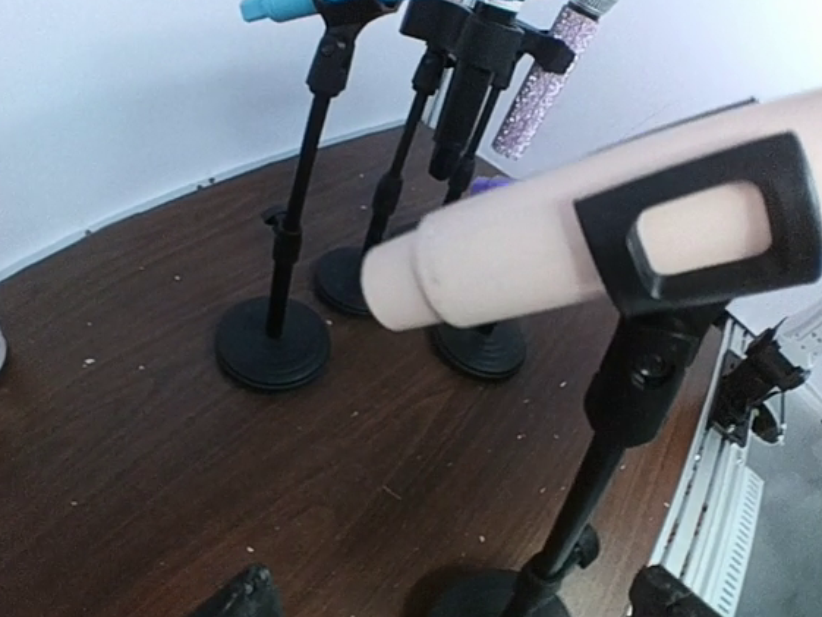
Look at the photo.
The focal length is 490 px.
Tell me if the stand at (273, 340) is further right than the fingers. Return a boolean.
False

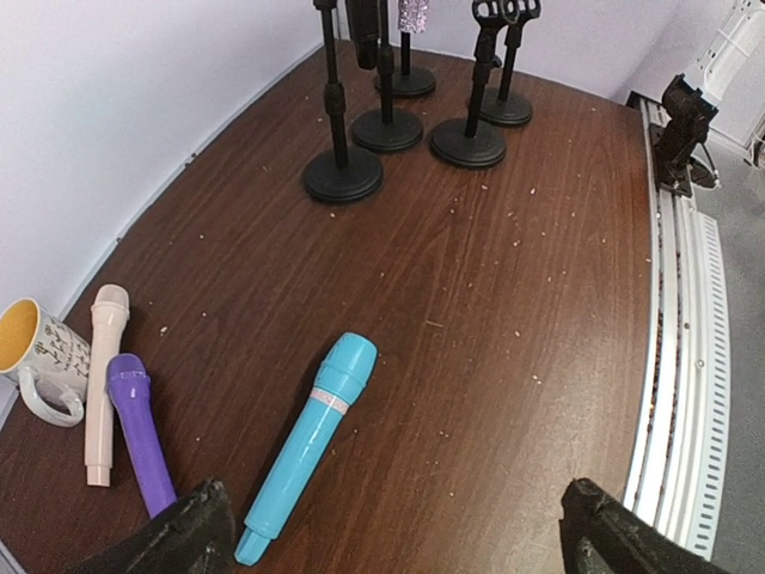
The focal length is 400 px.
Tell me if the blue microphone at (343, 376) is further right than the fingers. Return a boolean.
False

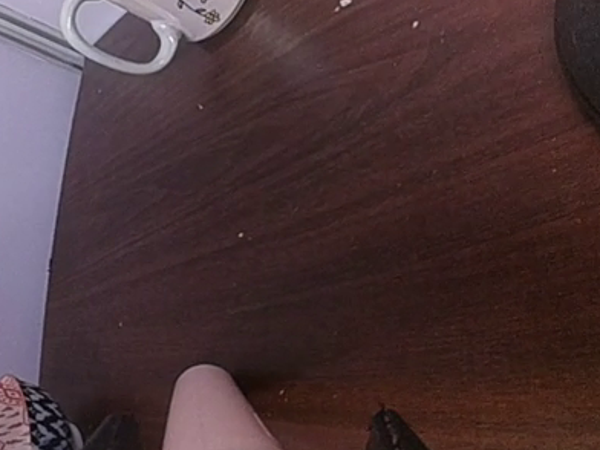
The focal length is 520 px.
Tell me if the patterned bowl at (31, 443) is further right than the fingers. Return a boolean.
False

